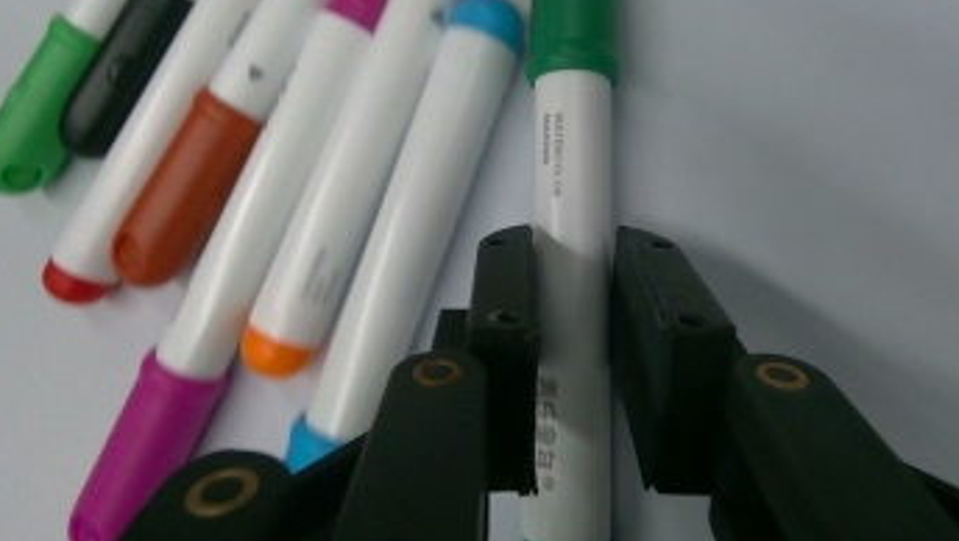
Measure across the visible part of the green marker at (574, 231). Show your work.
True size ≈ 1.2 cm
Opposite edges: (535, 230), (611, 232)
Size in the image = √((611 - 535)² + (232 - 230)²) = 76 px
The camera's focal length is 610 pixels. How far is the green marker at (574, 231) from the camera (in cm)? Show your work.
Depth = focal length × true size / size in the image = 610 × 1.2 / 76 = 9.6 cm
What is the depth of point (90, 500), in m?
0.13
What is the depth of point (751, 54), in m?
0.11
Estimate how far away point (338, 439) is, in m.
0.12
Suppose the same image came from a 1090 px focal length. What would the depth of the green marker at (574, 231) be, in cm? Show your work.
Depth = focal length × true size / size in the image = 1090 × 1.2 / 76 = 17.2 cm
